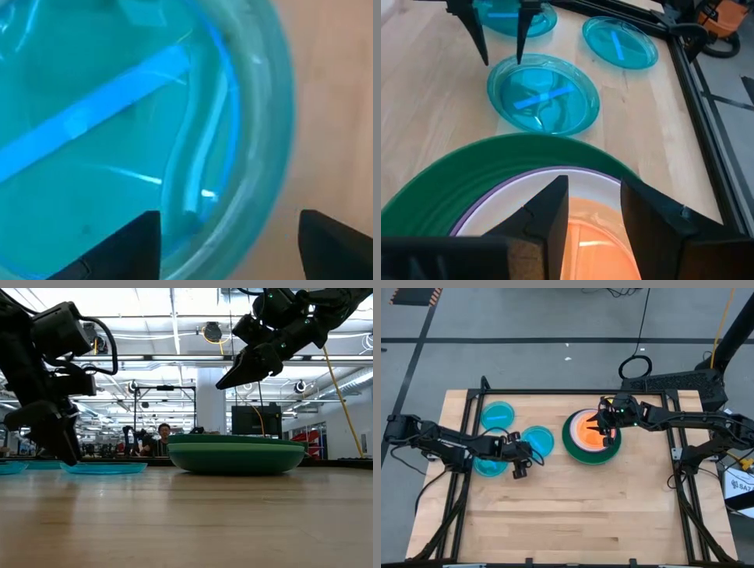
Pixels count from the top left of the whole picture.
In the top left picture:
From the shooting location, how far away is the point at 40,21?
151 millimetres

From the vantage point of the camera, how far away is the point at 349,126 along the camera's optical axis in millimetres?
118

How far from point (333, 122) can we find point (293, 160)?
0.017 meters

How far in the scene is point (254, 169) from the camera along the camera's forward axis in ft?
0.399

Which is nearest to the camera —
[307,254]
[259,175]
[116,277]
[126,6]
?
[116,277]

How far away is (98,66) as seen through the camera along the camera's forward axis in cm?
14.1

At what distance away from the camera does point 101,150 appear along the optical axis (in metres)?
0.133

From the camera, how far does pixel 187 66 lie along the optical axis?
133 mm

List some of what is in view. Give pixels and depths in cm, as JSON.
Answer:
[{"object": "translucent blue divided plastic plate", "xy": [80, 128], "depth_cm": 13.6}]

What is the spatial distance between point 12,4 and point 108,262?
0.125 metres

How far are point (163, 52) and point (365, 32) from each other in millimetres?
67

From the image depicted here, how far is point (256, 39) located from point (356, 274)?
0.084 meters

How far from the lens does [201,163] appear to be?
12.5 cm

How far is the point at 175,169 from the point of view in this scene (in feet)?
0.414

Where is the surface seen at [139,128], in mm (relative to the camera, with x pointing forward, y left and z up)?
(132, 16, 4)

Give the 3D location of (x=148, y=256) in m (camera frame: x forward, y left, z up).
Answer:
(0.088, 0.009, -0.027)

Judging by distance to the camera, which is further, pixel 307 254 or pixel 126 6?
pixel 126 6

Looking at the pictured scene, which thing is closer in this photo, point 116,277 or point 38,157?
point 116,277
